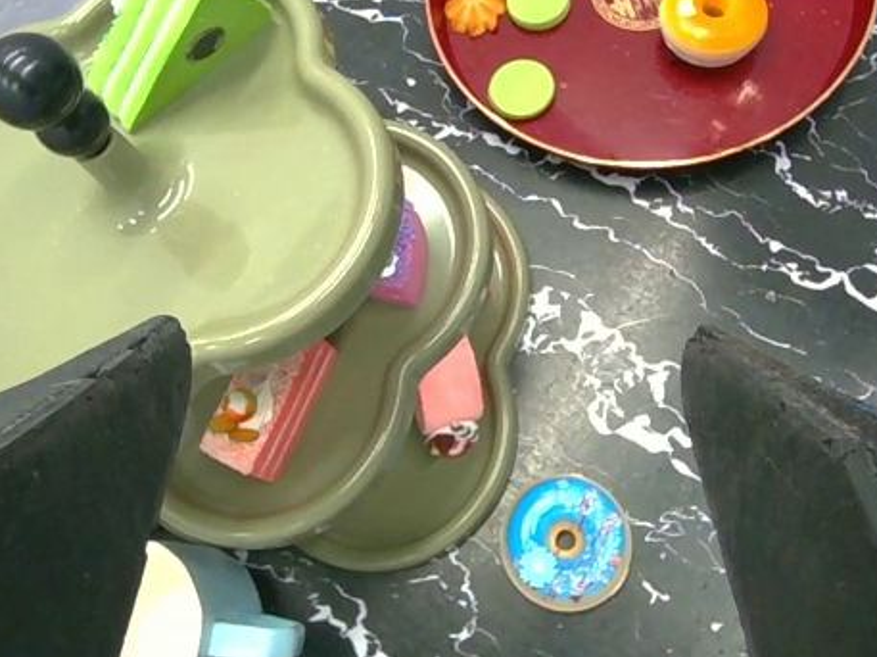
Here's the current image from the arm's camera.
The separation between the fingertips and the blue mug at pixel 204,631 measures 29.7 centimetres.
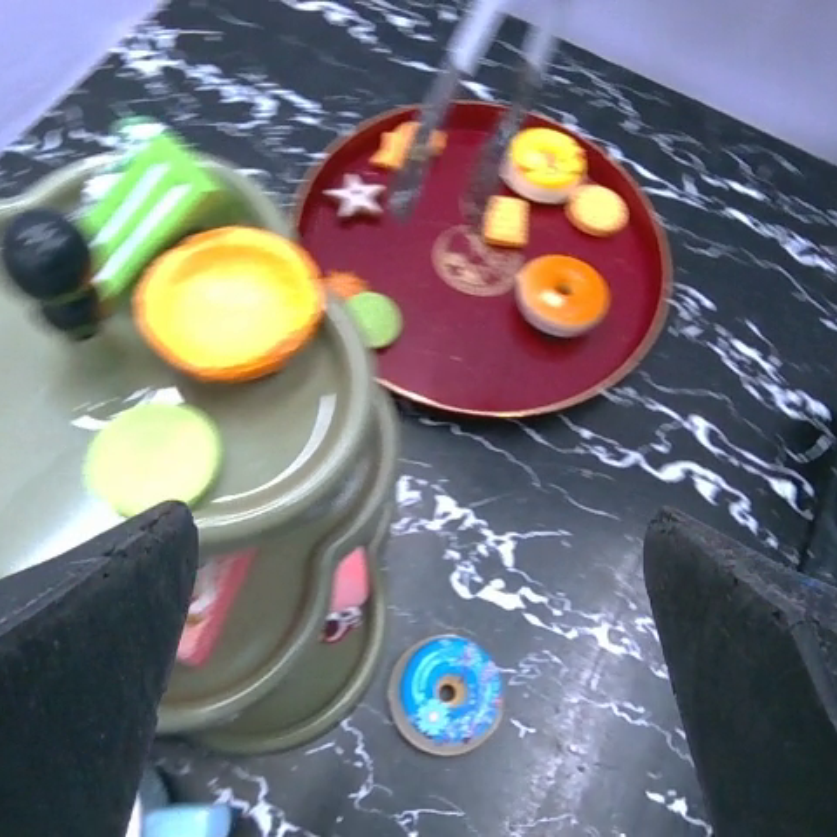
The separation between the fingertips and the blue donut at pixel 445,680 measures 35.3 centimetres.
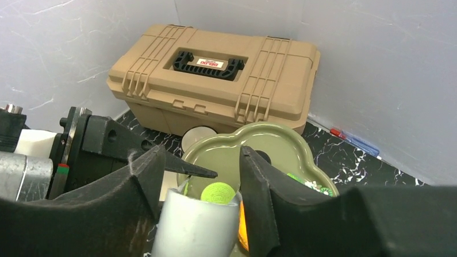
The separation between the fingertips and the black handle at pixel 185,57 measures 43.6 centimetres.
